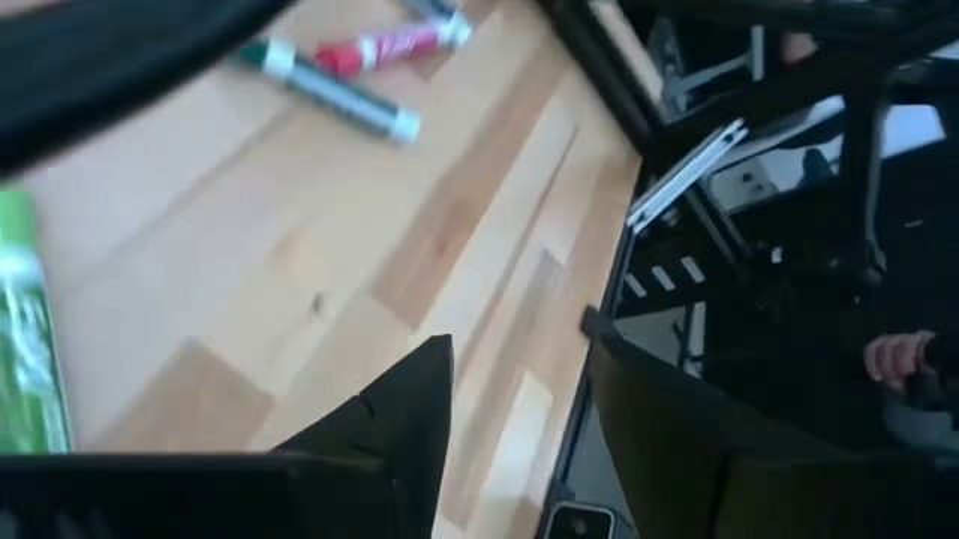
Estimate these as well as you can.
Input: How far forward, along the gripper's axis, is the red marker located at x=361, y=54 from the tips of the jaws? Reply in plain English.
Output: The red marker located at x=361, y=54 is 218 mm ahead.
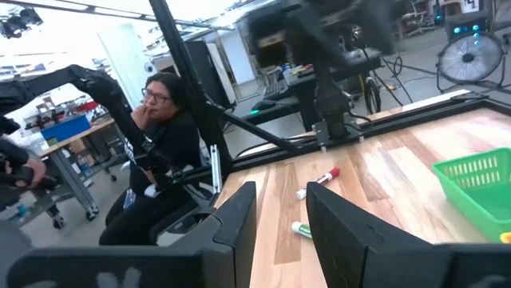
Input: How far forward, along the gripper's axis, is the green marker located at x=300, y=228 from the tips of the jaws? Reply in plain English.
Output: The green marker located at x=300, y=228 is 284 mm ahead.
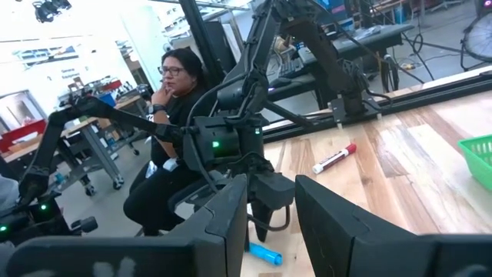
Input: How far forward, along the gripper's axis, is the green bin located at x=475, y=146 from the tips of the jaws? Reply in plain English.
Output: The green bin is 265 mm ahead.
